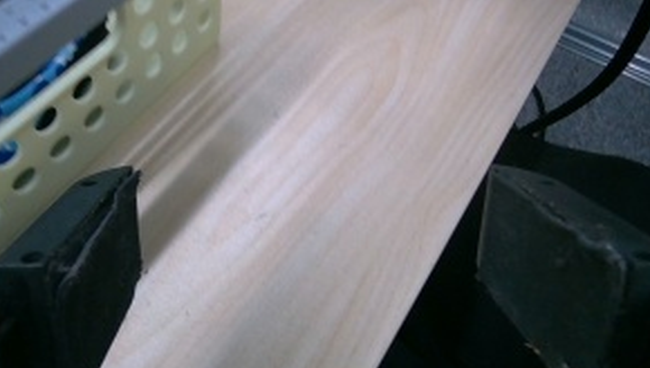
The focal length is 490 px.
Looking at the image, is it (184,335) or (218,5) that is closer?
(184,335)

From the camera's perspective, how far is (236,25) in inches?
8.55

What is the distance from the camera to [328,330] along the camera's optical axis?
6.21 inches

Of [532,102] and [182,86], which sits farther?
[532,102]

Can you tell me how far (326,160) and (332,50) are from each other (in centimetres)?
5.9

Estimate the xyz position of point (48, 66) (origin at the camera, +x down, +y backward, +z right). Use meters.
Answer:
(-0.039, -0.150, -0.091)

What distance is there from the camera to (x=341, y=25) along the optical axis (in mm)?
227

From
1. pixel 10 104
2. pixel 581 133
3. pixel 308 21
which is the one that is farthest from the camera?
pixel 581 133

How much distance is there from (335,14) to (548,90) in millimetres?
983

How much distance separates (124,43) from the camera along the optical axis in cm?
14.7

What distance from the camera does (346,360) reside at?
15.4cm

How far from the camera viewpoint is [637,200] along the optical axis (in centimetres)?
33.7

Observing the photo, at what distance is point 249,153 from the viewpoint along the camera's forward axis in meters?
0.185

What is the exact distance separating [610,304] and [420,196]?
0.389 feet

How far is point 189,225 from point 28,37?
0.086 meters

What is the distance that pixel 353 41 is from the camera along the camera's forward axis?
223 mm

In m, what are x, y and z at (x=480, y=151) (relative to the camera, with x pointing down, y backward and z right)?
(-0.013, -0.202, 0.061)

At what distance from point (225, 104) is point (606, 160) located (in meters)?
0.288

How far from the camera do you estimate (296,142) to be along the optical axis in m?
0.191

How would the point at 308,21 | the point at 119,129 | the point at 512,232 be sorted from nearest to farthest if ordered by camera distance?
the point at 512,232 < the point at 119,129 < the point at 308,21

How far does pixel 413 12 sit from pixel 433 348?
0.194 metres

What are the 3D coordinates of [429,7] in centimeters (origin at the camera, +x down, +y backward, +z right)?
(-8.7, -24.2, 5.1)

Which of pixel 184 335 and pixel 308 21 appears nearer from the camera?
pixel 184 335
